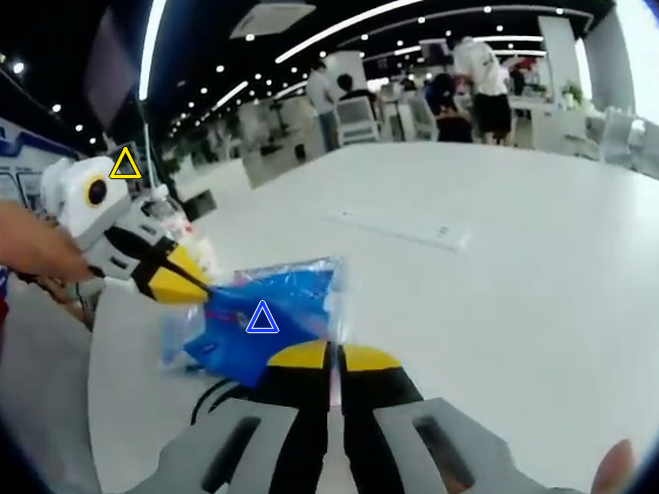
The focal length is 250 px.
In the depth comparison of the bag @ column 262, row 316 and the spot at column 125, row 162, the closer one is the bag @ column 262, row 316.
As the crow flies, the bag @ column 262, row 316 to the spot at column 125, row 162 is 4640 millimetres.
